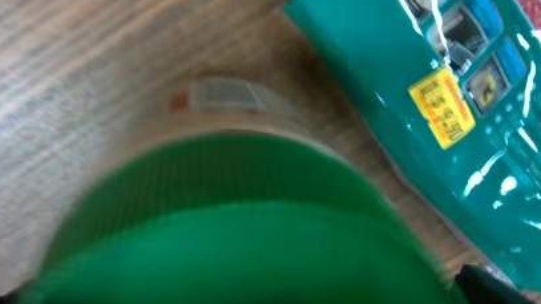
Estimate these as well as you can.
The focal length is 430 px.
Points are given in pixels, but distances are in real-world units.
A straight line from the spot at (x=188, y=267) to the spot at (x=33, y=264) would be 11 cm long.
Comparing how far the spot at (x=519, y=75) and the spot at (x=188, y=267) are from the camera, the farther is the spot at (x=519, y=75).
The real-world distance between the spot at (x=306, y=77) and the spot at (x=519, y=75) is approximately 6 cm.
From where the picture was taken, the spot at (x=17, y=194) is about 13 cm away.
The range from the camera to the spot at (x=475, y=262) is 17 cm.
